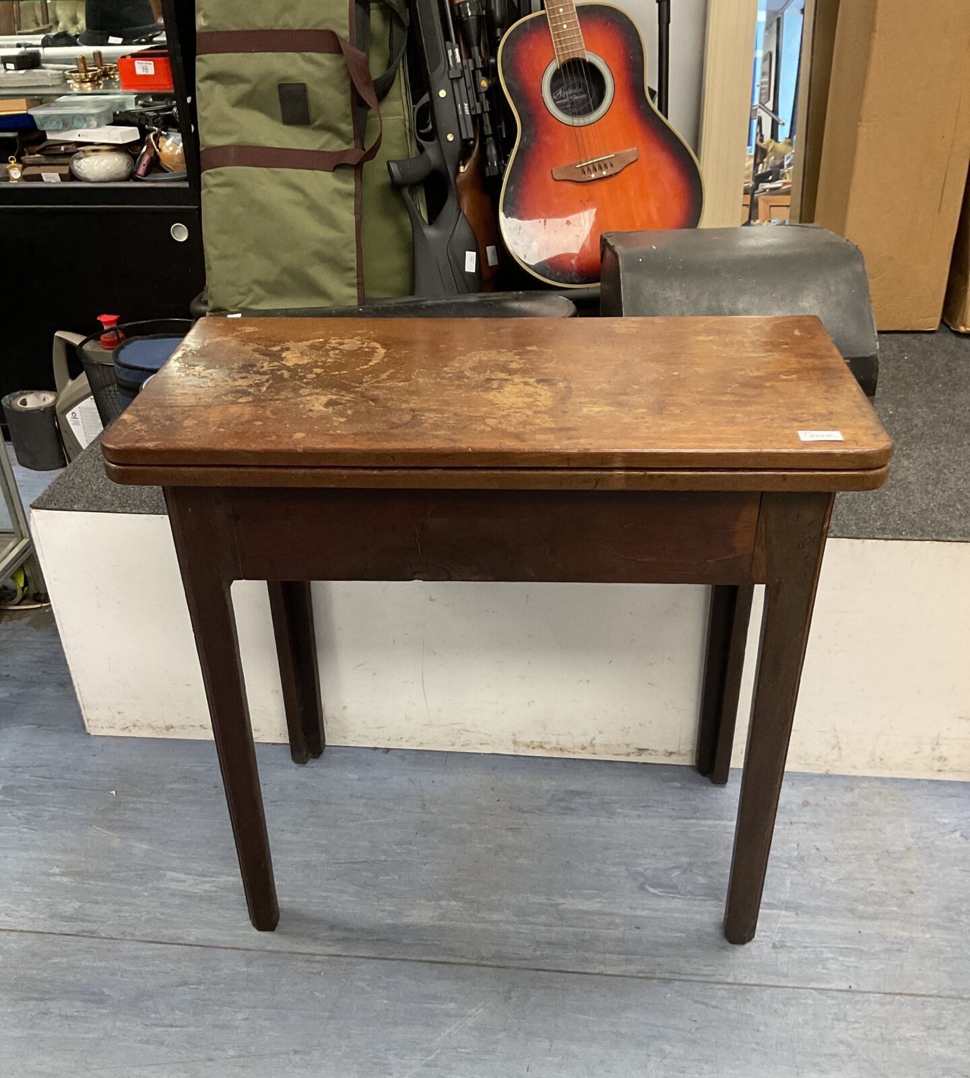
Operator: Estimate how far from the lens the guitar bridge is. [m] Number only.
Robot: 2.87
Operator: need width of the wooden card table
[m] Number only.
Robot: 0.88
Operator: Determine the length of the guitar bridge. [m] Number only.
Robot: 0.16
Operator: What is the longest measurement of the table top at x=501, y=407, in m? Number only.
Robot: 0.86
